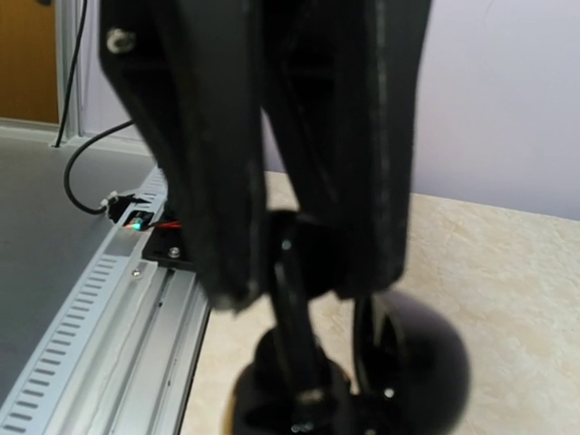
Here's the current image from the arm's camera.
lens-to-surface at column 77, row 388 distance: 12.6 in
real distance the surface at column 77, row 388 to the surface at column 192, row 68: 13.2 in
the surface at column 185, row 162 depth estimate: 3.1 in
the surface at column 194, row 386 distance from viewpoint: 13.6 in
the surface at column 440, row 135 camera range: 28.2 in
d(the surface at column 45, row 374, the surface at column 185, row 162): 12.8 in
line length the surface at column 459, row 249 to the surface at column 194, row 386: 15.4 in
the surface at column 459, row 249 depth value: 22.9 in
